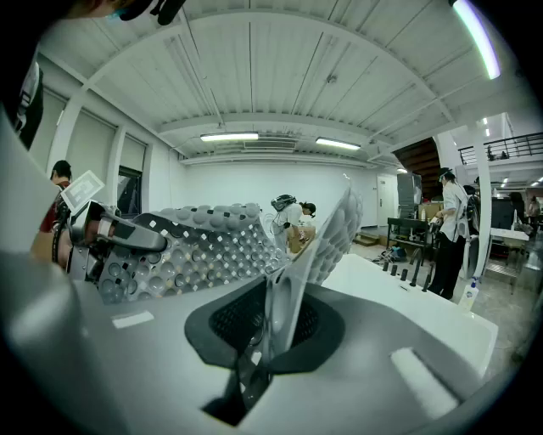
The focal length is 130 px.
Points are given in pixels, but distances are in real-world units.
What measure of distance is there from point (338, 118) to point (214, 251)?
306.2cm

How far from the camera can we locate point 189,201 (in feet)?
11.70

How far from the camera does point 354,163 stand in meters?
3.46

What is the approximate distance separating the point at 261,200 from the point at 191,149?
8.376 feet

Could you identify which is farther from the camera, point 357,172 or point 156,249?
point 357,172

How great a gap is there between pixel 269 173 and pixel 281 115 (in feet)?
5.78

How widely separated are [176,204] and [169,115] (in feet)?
7.30

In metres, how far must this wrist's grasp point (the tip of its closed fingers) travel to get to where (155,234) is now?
0.17

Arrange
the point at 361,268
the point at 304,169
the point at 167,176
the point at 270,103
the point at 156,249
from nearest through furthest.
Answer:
the point at 156,249 < the point at 361,268 < the point at 270,103 < the point at 167,176 < the point at 304,169

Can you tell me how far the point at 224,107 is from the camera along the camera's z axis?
1781mm

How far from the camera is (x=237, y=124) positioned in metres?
2.30

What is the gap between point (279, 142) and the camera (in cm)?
276.9

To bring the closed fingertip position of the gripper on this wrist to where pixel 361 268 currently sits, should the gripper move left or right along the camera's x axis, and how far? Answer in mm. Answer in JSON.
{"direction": "right", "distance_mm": 946}

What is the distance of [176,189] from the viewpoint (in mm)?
3085

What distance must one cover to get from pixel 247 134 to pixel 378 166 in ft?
16.26

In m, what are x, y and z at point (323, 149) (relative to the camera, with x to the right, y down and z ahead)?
(1.604, -1.974, 3.478)

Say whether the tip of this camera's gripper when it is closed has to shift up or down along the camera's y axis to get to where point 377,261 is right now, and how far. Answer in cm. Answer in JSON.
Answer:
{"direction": "down", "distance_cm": 90.0}

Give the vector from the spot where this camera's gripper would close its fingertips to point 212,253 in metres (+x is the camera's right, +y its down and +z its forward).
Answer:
(-0.086, 0.008, 0.083)

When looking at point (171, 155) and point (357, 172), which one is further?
point (357, 172)

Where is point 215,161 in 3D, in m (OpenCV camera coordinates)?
(-1.625, -1.562, 3.430)

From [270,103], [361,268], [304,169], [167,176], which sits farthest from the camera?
[304,169]

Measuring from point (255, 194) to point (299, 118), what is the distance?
2242 mm

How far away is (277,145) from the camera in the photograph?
112.33 inches

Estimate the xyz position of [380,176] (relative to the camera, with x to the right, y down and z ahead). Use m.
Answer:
(4.244, -1.504, 3.953)

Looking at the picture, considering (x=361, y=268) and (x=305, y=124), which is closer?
(x=361, y=268)

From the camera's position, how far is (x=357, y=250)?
291.3 centimetres

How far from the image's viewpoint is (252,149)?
2971 millimetres
